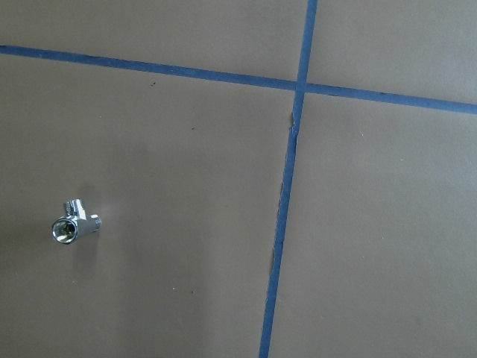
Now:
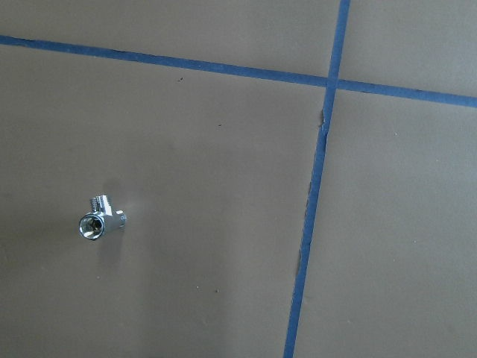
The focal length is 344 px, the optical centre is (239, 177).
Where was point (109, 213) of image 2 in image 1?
[83, 217]
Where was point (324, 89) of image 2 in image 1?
[293, 92]
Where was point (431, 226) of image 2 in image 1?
[397, 223]
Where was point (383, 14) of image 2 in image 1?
[348, 20]
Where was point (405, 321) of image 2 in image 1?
[375, 315]
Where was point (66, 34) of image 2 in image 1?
[38, 40]
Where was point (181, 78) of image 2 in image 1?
[154, 83]
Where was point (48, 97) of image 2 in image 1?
[20, 102]
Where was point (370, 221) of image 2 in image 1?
[340, 220]
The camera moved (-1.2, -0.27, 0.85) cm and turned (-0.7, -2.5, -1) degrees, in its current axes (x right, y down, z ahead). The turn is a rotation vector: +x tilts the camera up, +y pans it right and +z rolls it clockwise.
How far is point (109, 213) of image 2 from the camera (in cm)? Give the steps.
Same point in image 1: (83, 217)
Lens distortion: small
Without the rotation = (83, 217) rotated by (0.7, 2.5, 1) degrees = (100, 210)
Parallax in x = 100 − 109 = -9 px, too small to triangulate
Depth by eye ≈ 34.5 cm
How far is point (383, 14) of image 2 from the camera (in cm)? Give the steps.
Same point in image 1: (348, 20)
Lens distortion: small
Without the rotation = (348, 20) rotated by (0.7, 2.5, 1) degrees = (368, 15)
Parallax in x = 368 − 383 = -15 px
Pixels from centre = 368 − 239 = 129 px
Depth = (focal length × move right − pixels from centre × move ahead) / parallax = (344 × (-1.2) − 129 × 0.85) / (-15) = (-412.8 − 109.65) / (-15) = -522.45 / (-15) = 34.8 cm
